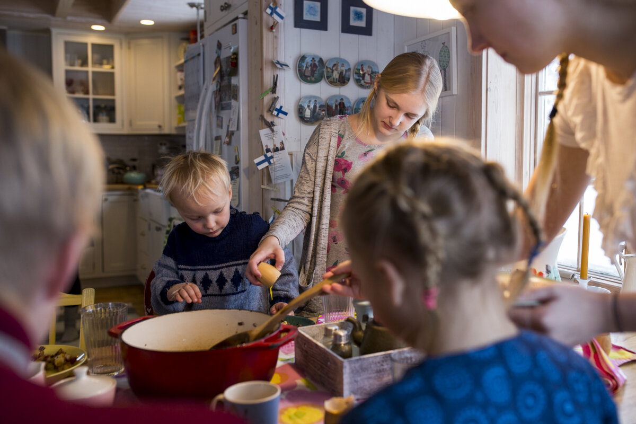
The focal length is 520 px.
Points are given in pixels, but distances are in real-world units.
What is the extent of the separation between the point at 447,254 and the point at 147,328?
70 cm

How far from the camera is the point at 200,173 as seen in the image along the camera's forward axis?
1667 millimetres

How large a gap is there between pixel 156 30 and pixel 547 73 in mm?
4125

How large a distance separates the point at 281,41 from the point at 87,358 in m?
2.01

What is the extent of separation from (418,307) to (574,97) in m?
0.56

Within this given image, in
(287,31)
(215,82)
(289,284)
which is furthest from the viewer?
(215,82)

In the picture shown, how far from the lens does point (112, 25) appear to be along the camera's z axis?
193 inches

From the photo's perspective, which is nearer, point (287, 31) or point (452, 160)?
point (452, 160)

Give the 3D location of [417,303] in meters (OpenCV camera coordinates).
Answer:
(0.13, 0.12, 0.66)

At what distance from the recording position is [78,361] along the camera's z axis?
110 cm

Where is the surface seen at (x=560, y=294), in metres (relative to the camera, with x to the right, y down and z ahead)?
(0.36, 0.12, 0.77)

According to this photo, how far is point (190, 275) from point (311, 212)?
527 millimetres

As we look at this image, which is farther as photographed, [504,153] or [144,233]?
[144,233]

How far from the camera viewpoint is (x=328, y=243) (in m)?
2.05

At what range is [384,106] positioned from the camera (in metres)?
1.88

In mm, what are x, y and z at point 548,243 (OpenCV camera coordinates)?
(519, 70, 1171)

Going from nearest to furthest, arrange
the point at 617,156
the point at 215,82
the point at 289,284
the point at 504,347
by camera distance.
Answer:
the point at 504,347 → the point at 617,156 → the point at 289,284 → the point at 215,82

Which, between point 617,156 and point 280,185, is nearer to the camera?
point 617,156

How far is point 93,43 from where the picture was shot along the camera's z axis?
5.19 m

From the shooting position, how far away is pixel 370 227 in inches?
26.0

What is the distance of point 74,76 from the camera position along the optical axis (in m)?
5.21

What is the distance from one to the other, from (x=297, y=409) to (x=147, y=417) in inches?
20.7

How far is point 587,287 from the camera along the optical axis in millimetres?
1379
